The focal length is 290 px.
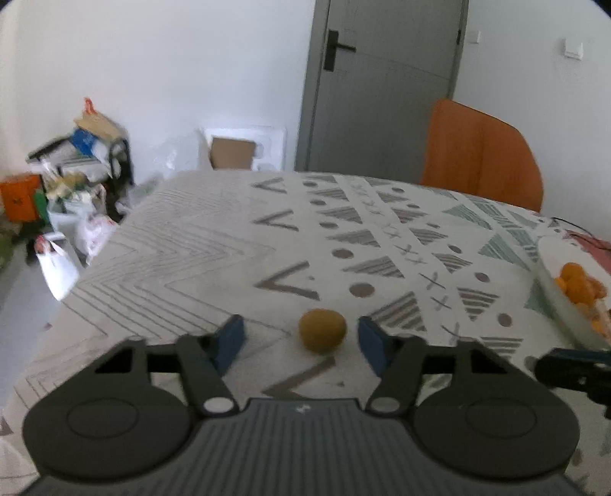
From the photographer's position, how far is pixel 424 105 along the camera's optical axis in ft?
4.621

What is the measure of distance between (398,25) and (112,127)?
1.685 m

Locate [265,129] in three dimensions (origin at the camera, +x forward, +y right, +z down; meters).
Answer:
(1.431, -0.204, -0.686)

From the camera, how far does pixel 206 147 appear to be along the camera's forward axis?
1.402 meters

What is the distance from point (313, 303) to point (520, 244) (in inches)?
12.49

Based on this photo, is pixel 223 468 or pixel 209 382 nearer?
pixel 223 468

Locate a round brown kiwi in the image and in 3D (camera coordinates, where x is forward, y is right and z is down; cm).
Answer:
(322, 330), at (15.5, 1.0, 4.2)

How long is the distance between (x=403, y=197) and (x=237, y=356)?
0.993 ft

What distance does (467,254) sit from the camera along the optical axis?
0.867 feet

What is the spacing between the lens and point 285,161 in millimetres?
1574

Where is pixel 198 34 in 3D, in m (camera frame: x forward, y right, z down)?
(1.077, -0.553, -1.157)

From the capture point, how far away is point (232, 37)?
1118 millimetres

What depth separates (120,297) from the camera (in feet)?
0.558

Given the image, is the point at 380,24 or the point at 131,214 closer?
the point at 131,214

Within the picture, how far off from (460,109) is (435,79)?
102.4cm

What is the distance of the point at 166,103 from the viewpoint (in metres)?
1.283

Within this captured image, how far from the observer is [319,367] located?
15.1 centimetres
